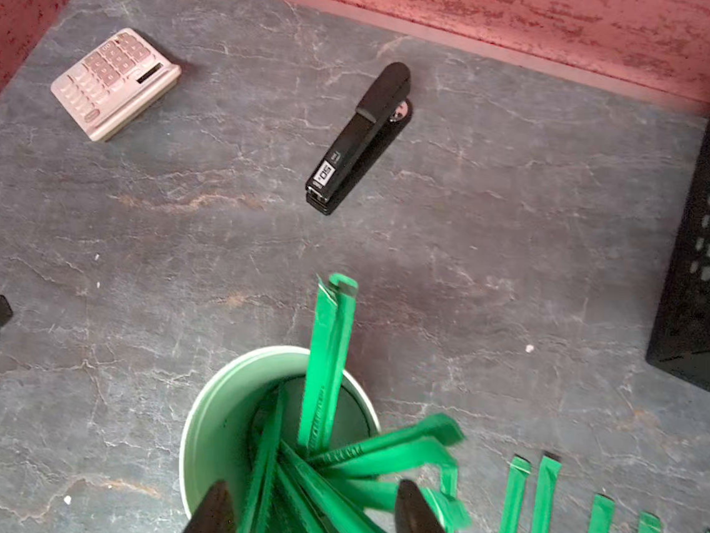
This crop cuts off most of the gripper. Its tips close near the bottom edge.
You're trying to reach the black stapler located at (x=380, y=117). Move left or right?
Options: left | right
right
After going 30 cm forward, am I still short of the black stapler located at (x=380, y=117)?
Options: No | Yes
Yes
